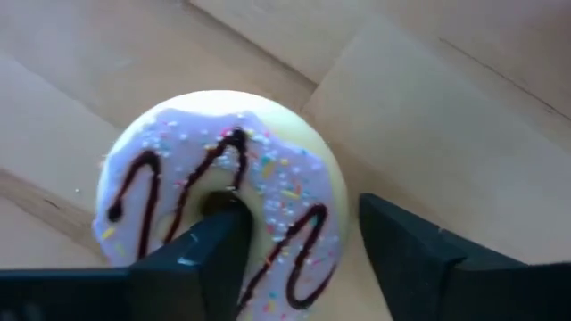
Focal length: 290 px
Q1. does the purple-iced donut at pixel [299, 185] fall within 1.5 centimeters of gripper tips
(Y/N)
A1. N

